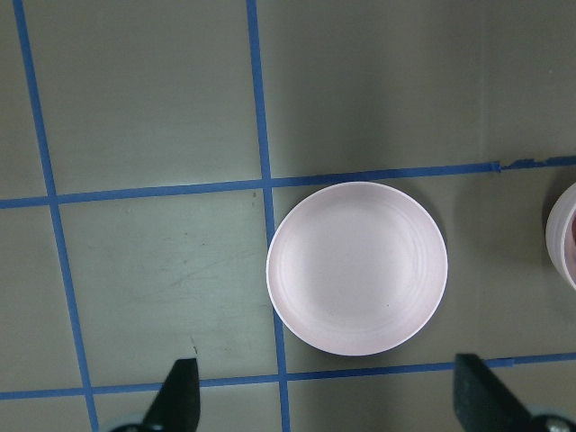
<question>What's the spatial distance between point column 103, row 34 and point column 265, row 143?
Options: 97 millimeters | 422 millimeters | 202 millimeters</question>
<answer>202 millimeters</answer>
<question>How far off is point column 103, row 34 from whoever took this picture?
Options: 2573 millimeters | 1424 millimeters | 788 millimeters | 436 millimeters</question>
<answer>436 millimeters</answer>
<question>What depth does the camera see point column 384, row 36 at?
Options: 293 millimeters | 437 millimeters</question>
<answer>437 millimeters</answer>
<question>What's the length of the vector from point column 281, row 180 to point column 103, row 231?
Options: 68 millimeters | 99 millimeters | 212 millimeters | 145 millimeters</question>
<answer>212 millimeters</answer>
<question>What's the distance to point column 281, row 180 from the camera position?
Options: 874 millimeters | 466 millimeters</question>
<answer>466 millimeters</answer>
